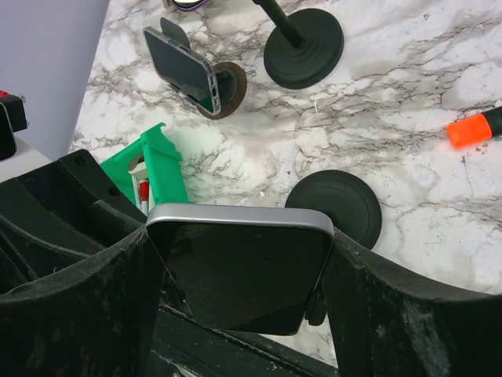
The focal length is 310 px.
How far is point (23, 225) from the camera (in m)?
0.168
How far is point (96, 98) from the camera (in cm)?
64.5
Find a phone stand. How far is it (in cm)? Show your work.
Pixel: (303, 47)
Endpoints: (265, 46), (342, 33)
Span in pixels = sqrt((342 - 265)**2 + (46 - 33)**2) = 78 px
Actual span ~ 10.8 cm
Distance = focal length * actual span / span in pixels = 310 * 10.8 / 78 = 42.9 cm
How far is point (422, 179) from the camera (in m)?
0.331
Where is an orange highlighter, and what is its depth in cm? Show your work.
Pixel: (483, 126)
Endpoints: (473, 116), (482, 141)
Span in pixels = sqrt((482 - 473)**2 + (141 - 116)**2) = 27 px
Actual span ~ 2.6 cm
Distance = focal length * actual span / span in pixels = 310 * 2.6 / 27 = 29.9 cm
